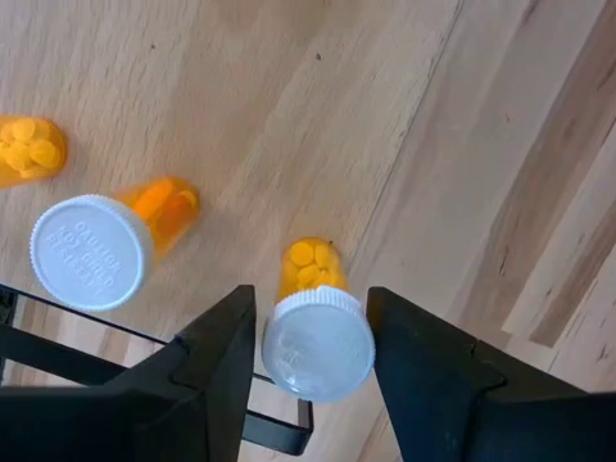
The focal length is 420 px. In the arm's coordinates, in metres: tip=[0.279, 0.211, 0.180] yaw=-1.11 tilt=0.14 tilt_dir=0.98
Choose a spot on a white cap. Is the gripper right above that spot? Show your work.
White cap: at (317, 344)
Going straight down, the gripper lands at: (319, 307)
Offset right in the image ~ -0.001 m
Offset up in the image ~ 0.000 m
Image right, in the arm's axes = (cos(yaw), sin(yaw)) = (cos(-1.11), sin(-1.11)) = (0.445, -0.896)
Image up, in the arm's axes = (-sin(yaw), cos(yaw)) = (0.896, 0.445)
Move = offset right * image right + offset up * image up = -0.001 * (0.445, -0.896) + 0.000 * (0.896, 0.445) = (0.000, 0.001) m
New position = tip + move = (0.279, 0.211) + (0.000, 0.001) = (0.279, 0.212) m
Length of the move = sqrt(0.000**2 + 0.001**2) = 0.001 m
Lined up (within 0.02 m)? 0.001 < 0.02, so yes
